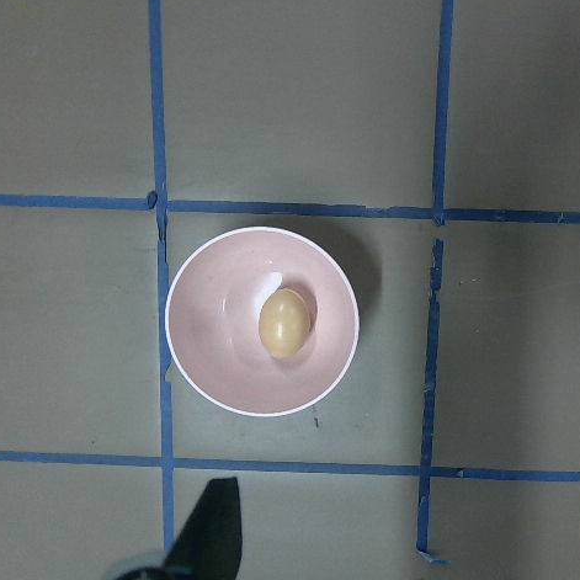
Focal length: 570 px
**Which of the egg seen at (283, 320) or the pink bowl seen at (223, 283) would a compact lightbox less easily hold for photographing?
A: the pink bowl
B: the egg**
A: the pink bowl

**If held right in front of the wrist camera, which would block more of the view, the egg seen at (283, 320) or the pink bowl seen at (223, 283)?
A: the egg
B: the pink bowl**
B: the pink bowl

